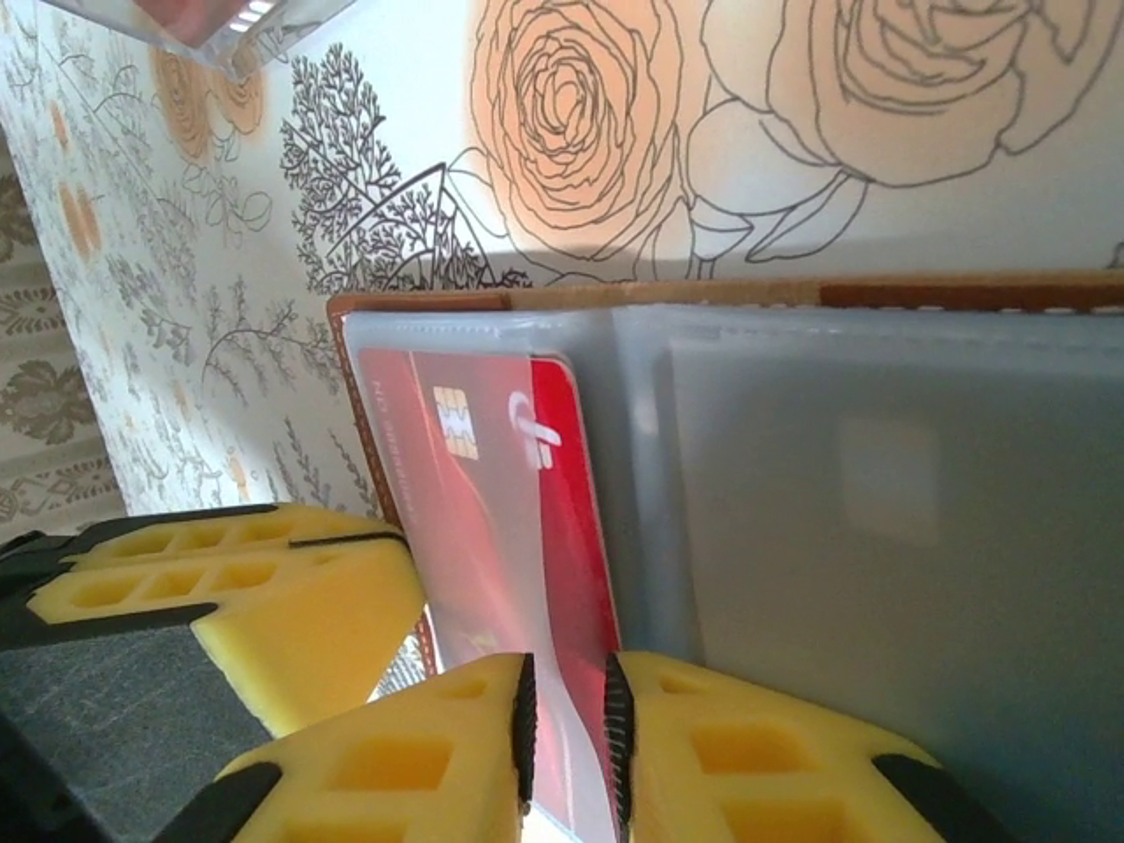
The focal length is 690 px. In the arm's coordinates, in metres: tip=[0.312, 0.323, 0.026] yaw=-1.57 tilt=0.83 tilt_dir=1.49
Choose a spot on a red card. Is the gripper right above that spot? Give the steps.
Red card: at (510, 562)
Going straight down, the gripper lands at: (584, 676)
Gap right in the picture ~ -0.014 m
Gap up in the picture ~ 0.013 m
Picture right, in the arm's axes = (cos(yaw), sin(yaw)) = (cos(-1.57), sin(-1.57)) = (0.001, -1.000)
Picture up, in the arm's axes = (-sin(yaw), cos(yaw)) = (1.000, 0.001)
Move = gap right * picture right + gap up * picture up = -0.014 * (0.001, -1.000) + 0.013 * (1.000, 0.001) = (0.013, 0.014) m
New position = tip + move = (0.312, 0.323) + (0.013, 0.014) = (0.325, 0.337) m
Length of the move = sqrt(0.013**2 + 0.014**2) = 0.019 m
Lined up (within 0.02 m)? 0.019 < 0.02, so yes
